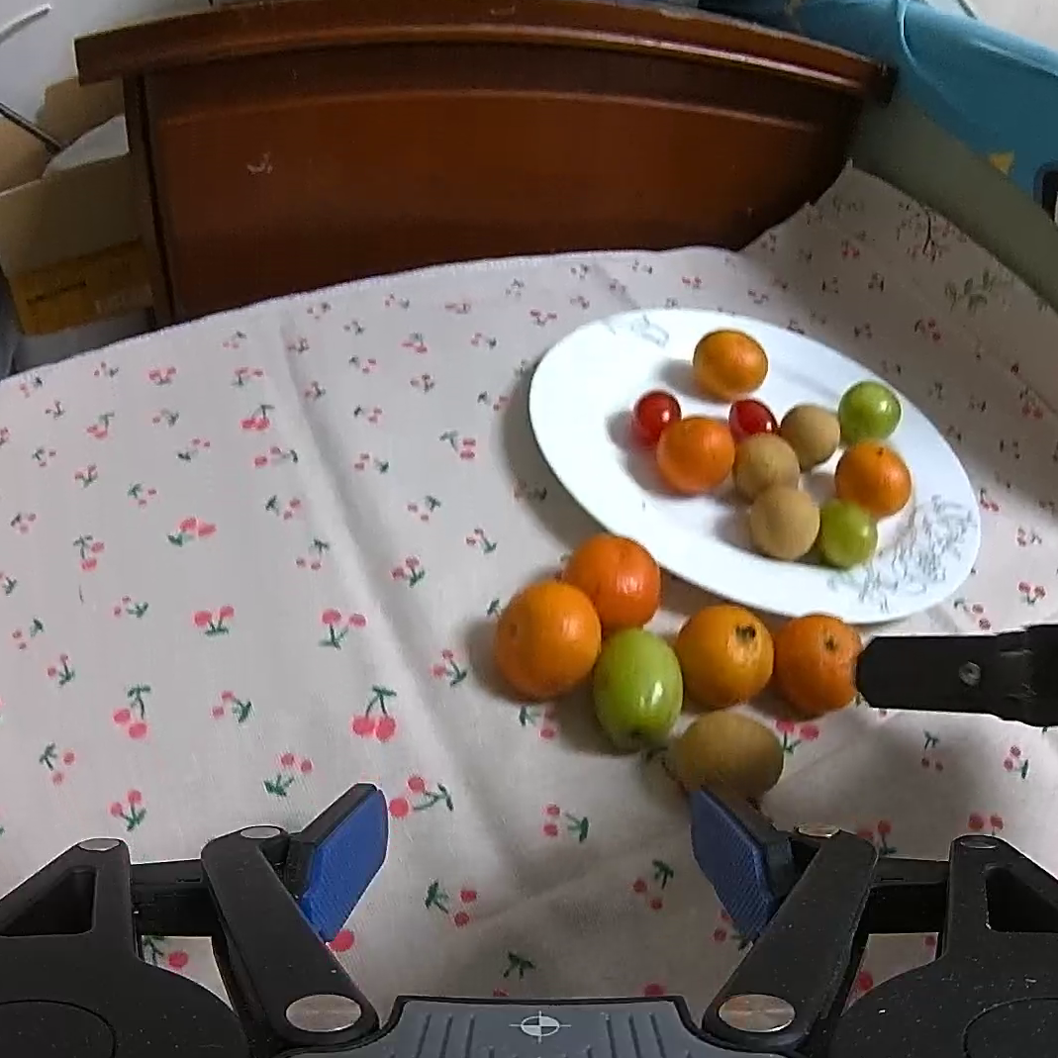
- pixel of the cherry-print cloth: (145,549)
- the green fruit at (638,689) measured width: 1.0 in
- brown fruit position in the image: (727,753)
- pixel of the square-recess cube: not in frame
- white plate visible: true
